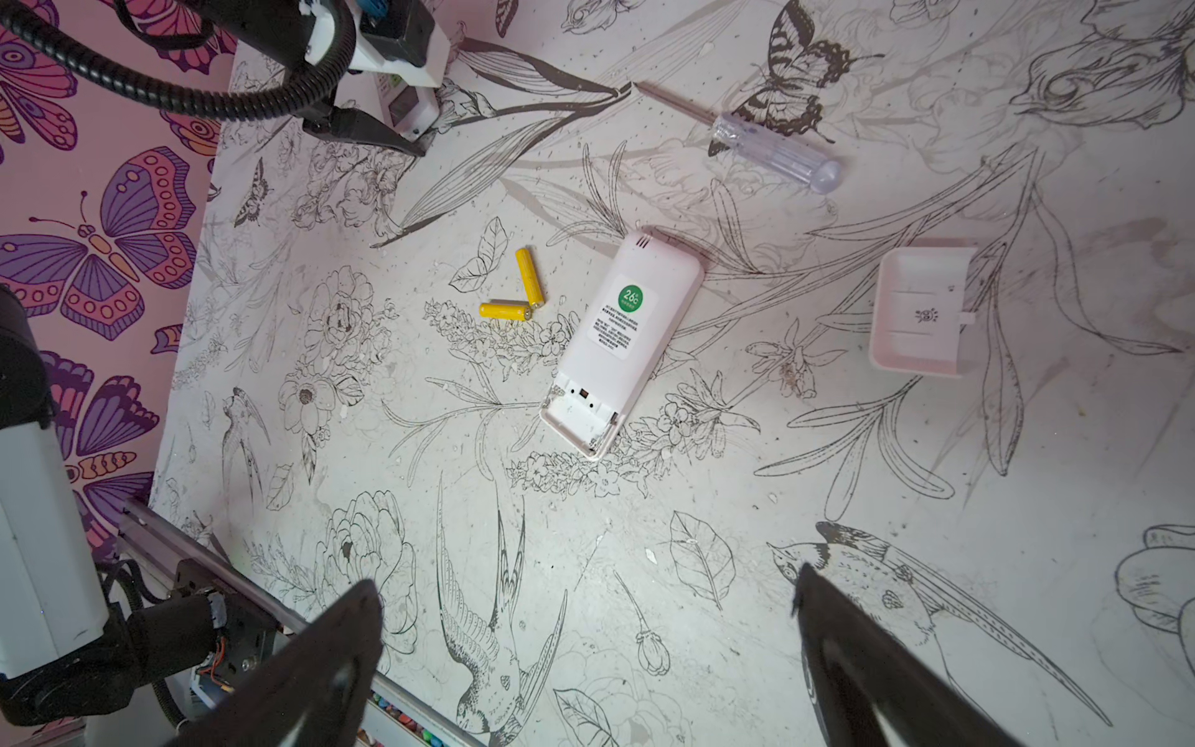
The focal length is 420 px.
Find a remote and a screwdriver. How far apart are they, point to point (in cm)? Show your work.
Remote: at (624, 337), depth ≈ 24.9 cm
Screwdriver: at (769, 145), depth ≈ 22.9 cm
Offset in the image plane ≈ 12.3 cm
Depth offset = 24.9 - 22.9 = 2.0 cm
Distance = sqrt(offset in the image plane^2 + depth offset^2) = sqrt(12.3^2 + 2.0^2) = 12.5 cm
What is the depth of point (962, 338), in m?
0.19
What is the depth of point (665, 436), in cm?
25.0
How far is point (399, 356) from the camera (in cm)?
36.7
